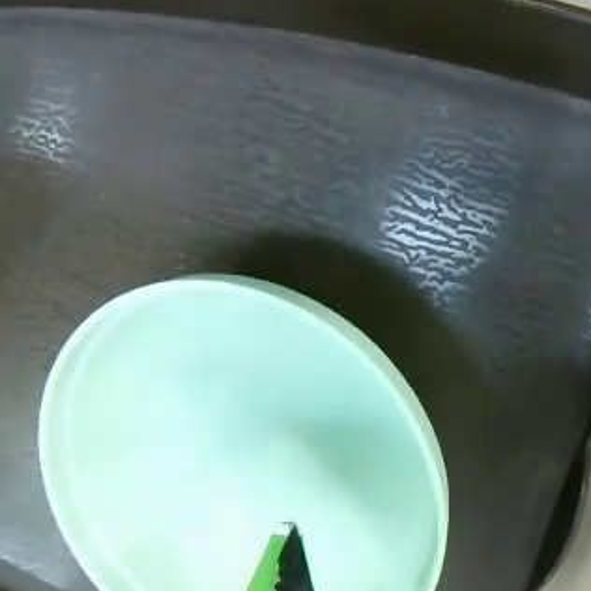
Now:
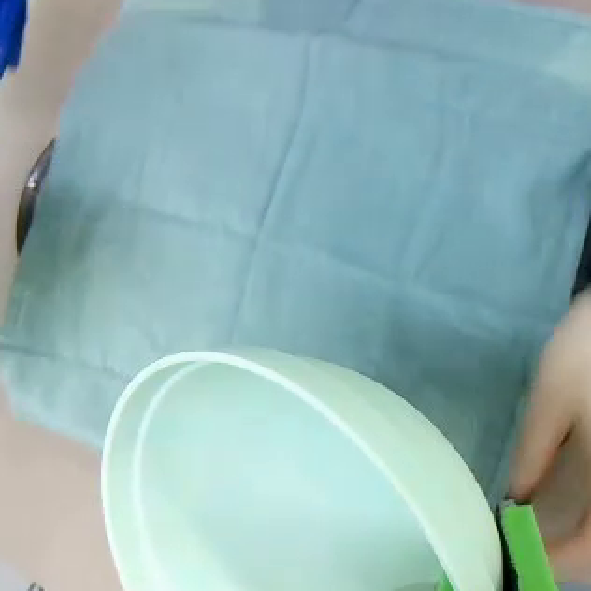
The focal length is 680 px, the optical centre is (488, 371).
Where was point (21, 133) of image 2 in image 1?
out of view
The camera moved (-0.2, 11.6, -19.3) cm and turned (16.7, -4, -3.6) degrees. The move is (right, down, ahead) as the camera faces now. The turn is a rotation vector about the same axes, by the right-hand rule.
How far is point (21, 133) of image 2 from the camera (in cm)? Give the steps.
Same point in image 1: out of view, so can't triangulate
Depth by eye ≈ 44.5 cm
